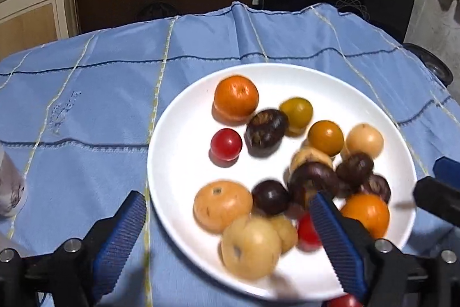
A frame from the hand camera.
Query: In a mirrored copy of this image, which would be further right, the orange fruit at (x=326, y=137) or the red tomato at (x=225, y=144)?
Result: the red tomato
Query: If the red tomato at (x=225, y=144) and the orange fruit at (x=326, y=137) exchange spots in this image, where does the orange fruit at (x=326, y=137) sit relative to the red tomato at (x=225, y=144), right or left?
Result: left
